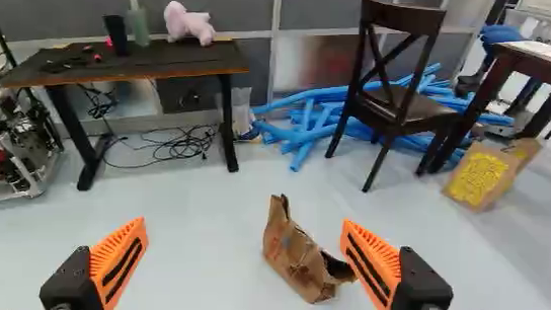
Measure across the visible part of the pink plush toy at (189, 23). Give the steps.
Physical size ~ 26.8 cm
Edge pixels: (165, 20), (212, 26)
Size in pixels = sqrt((212 - 165)**2 + (26 - 20)**2) = 47 px
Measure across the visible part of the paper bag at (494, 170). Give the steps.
Physical size ~ 27.6 cm
Edge pixels: (468, 149), (511, 184)
Size in pixels = sqrt((511 - 468)**2 + (184 - 149)**2) = 55 px
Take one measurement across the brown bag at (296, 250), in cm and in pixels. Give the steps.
Physical size ~ 36.6 cm
Edge pixels: (268, 220), (335, 293)
Size in pixels = sqrt((335 - 268)**2 + (293 - 220)**2) = 99 px
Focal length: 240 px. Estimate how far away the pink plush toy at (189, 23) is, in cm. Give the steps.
Depth = focal length * physical size / size in pixels = 240 * 26.8 / 47 = 136.9 cm
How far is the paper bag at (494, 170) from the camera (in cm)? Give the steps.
Depth = focal length * physical size / size in pixels = 240 * 27.6 / 55 = 120.4 cm
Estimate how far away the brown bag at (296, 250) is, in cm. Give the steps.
Depth = focal length * physical size / size in pixels = 240 * 36.6 / 99 = 88.7 cm
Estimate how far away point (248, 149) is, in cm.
173.6
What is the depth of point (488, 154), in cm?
122.0
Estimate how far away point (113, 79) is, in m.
1.039
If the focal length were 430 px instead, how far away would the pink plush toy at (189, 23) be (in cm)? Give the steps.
Depth = focal length * physical size / size in pixels = 430 * 26.8 / 47 = 245.2 cm
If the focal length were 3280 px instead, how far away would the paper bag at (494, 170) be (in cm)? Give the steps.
Depth = focal length * physical size / size in pixels = 3280 * 27.6 / 55 = 1646.0 cm
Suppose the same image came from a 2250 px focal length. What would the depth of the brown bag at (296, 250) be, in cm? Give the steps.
Depth = focal length * physical size / size in pixels = 2250 * 36.6 / 99 = 831.8 cm
